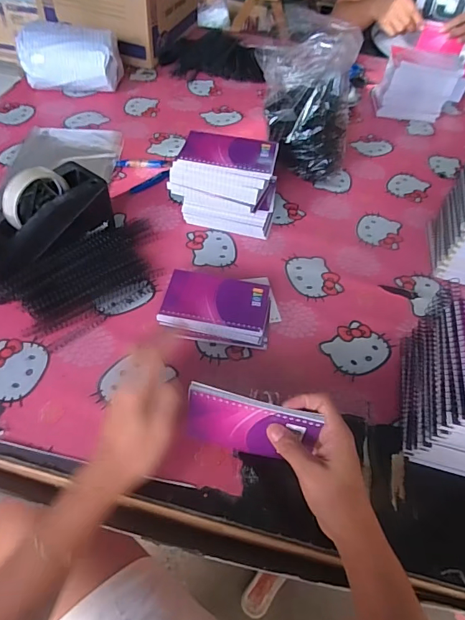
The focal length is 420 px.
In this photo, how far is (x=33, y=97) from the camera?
90.3 cm

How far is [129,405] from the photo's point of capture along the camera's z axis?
0.369 metres

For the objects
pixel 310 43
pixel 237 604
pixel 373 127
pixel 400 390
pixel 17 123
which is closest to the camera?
pixel 400 390

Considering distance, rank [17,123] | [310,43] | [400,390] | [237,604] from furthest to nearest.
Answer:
[237,604] → [17,123] → [310,43] → [400,390]

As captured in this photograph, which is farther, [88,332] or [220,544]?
[88,332]

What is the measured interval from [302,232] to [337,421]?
0.372 meters

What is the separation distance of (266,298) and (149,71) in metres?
0.765

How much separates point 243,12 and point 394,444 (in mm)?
2426

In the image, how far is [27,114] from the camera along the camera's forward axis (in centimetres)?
86.8

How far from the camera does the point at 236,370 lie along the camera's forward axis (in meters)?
0.515

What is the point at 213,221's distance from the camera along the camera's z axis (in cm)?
66.3

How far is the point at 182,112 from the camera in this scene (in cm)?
90.7

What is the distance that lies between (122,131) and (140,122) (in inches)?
1.95

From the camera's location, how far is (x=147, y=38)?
972 mm

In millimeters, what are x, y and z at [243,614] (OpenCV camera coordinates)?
(29, 788, 1088)

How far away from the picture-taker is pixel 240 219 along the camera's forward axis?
645 millimetres

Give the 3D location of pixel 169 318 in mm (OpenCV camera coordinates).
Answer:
(-79, 10, 527)

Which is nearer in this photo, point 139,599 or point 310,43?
point 139,599

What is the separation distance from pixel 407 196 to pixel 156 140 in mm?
487

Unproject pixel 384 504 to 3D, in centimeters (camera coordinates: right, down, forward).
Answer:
(15.5, 19.9, 43.2)

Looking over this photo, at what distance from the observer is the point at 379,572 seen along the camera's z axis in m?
0.349

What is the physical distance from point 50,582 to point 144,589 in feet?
0.508
